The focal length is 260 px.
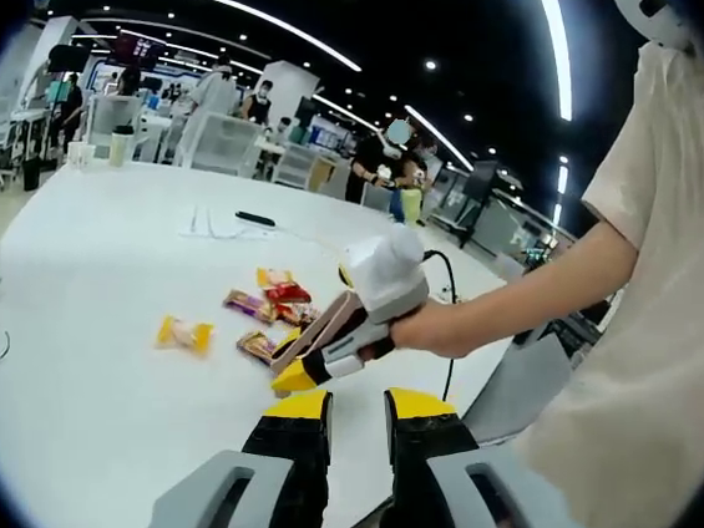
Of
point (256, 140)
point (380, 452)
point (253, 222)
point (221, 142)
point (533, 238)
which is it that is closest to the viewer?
point (380, 452)

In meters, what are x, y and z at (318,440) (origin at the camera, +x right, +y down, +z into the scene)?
(-0.011, 0.055, 0.070)

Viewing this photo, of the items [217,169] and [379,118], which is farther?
[379,118]

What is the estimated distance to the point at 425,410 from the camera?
3.28 inches

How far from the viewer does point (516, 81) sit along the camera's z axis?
2325 millimetres

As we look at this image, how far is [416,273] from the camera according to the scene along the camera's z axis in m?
0.236

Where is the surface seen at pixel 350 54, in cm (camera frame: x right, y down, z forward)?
(-3.1, -363.6, 352.2)

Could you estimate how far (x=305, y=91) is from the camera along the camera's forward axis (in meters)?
4.687

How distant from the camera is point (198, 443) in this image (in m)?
0.176

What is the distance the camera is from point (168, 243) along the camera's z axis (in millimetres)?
424

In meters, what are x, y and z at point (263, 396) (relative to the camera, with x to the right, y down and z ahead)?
(-0.102, 0.153, 0.266)

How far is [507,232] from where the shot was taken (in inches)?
189.06

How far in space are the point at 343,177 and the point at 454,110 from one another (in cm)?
248.5

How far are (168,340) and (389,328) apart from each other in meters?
0.264

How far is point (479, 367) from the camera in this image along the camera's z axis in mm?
518

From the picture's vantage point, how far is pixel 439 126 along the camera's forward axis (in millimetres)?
4747

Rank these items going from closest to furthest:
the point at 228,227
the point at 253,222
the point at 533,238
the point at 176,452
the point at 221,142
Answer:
the point at 176,452 → the point at 228,227 → the point at 253,222 → the point at 221,142 → the point at 533,238

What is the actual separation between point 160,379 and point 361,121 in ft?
18.787

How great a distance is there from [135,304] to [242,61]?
6.676 meters

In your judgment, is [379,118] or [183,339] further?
[379,118]

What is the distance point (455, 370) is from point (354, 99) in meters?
5.767

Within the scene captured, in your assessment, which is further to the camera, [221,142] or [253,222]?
[221,142]

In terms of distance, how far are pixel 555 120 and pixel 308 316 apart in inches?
163.28
